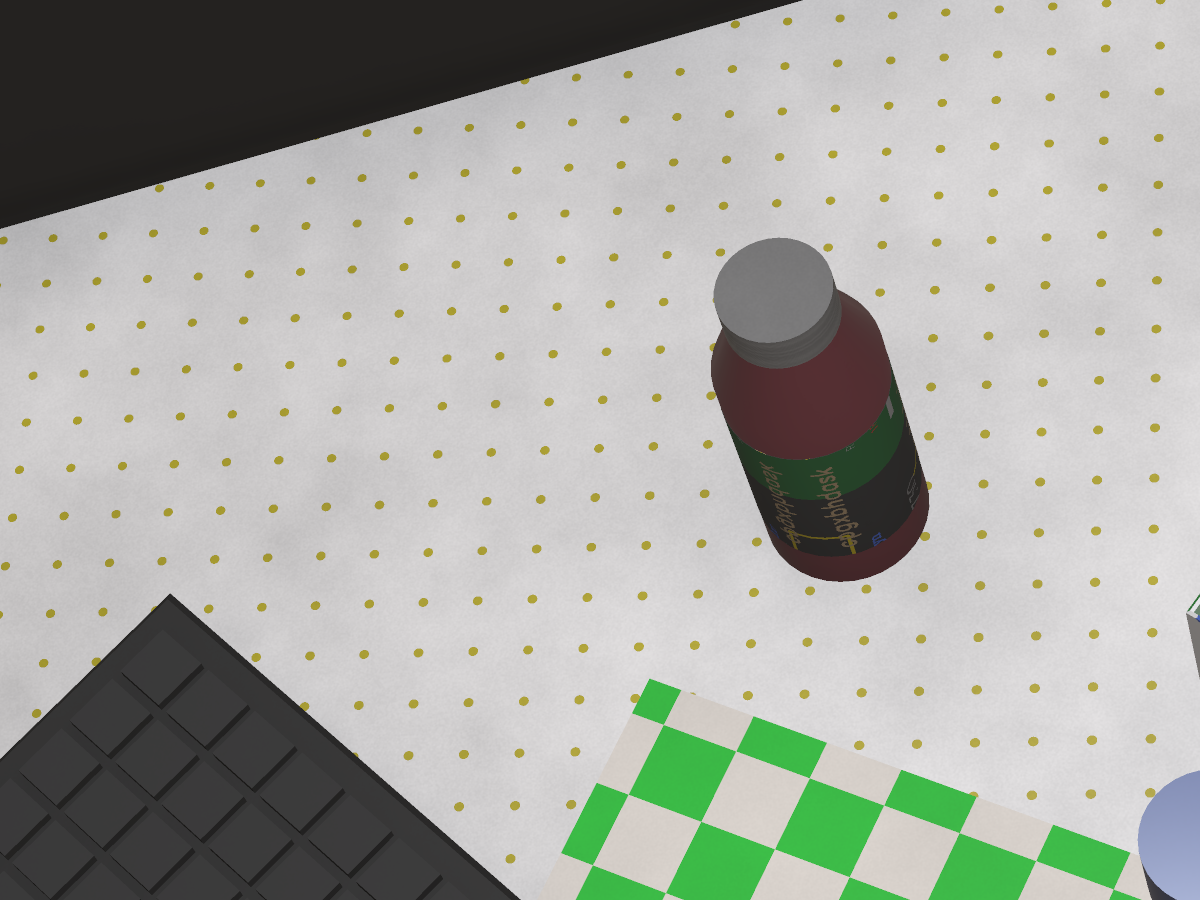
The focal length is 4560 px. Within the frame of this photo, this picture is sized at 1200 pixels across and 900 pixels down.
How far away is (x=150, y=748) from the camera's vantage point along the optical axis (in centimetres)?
121.2

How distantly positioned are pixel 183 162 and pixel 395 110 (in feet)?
0.20

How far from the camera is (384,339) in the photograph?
127.9 centimetres

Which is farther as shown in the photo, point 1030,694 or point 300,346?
point 300,346

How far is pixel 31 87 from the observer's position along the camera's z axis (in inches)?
47.12

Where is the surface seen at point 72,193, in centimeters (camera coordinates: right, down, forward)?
(-15.2, -7.4, 130.9)

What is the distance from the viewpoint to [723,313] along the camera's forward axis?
1.12m

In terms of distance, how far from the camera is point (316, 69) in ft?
4.10

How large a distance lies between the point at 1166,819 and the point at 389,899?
12.48 inches

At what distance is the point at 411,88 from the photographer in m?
1.29

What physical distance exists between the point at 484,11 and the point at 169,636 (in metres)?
0.19

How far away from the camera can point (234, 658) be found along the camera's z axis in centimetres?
122.3

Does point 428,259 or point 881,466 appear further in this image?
point 428,259

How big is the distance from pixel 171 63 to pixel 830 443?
0.21 meters

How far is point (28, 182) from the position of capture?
4.218 feet

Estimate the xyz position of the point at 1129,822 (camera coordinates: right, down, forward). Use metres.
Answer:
(0.135, 0.095, 1.163)
